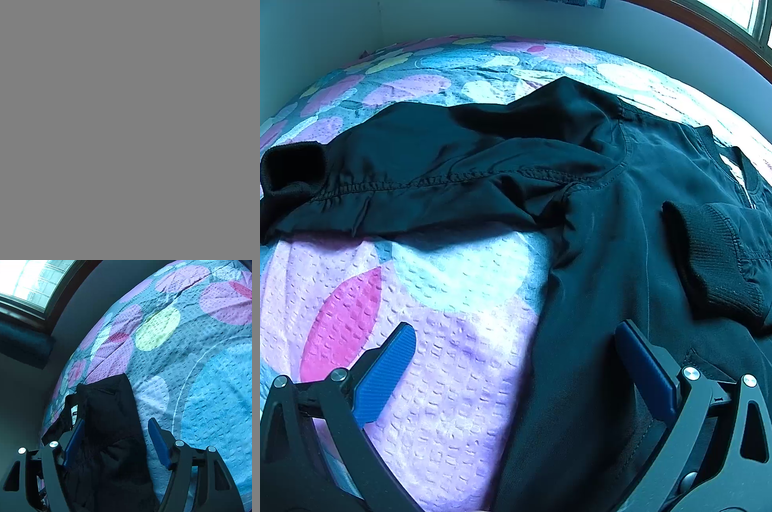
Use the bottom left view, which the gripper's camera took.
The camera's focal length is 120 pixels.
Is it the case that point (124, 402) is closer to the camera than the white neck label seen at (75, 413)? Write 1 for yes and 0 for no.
1
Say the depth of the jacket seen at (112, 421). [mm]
Estimated at 166 mm.
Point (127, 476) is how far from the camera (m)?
It's roughly 0.110 m from the lens.
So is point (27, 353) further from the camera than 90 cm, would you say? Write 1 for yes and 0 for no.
0
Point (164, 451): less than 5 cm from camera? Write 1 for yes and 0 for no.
0
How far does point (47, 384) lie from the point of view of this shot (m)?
Point (47, 384) sits about 1.041 m away.
